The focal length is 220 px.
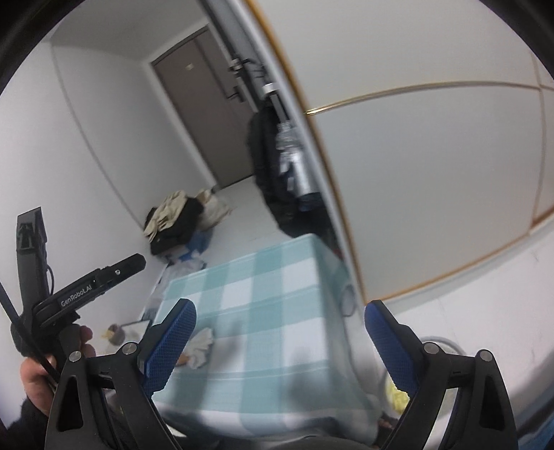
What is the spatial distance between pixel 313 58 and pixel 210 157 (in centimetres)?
256.2

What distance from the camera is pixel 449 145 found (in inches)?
13.04

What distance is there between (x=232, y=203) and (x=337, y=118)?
193.5 centimetres

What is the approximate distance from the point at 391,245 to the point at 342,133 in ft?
0.969

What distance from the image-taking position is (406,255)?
498 millimetres

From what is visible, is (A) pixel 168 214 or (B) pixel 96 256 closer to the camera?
(B) pixel 96 256

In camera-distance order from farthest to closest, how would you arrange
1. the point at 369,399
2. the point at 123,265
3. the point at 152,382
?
the point at 369,399, the point at 123,265, the point at 152,382

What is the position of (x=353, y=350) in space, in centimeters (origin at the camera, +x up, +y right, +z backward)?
(-41.7, 25.6, -62.2)

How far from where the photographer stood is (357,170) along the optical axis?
38.5cm

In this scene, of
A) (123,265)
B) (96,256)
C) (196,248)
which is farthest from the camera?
(196,248)

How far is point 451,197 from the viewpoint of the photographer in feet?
1.299

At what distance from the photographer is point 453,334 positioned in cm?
47.2

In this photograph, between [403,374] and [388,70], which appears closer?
[403,374]

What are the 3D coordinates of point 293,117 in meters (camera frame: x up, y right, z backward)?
(0.181, 0.027, -0.339)

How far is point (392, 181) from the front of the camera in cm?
39.0

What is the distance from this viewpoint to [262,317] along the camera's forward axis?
374 millimetres

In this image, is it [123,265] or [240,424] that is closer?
[123,265]

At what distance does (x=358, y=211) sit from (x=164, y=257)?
5.144ft

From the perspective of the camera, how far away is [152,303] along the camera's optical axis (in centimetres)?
111.3

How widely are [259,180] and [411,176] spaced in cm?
39.4

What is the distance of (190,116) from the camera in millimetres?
2304

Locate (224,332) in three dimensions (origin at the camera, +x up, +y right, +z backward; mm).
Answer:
(-203, -101, -377)

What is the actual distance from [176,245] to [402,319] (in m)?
1.496
